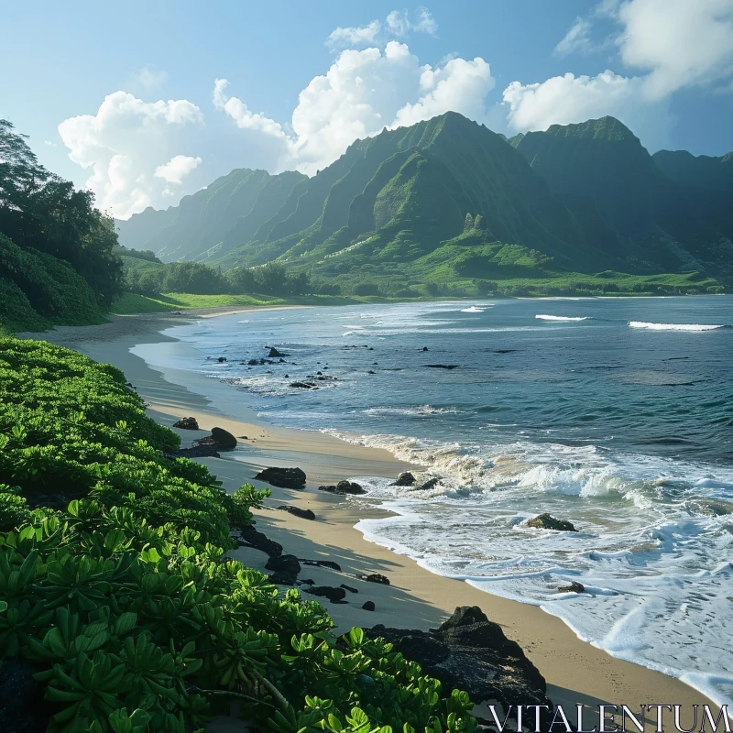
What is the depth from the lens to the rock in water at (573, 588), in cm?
762.5
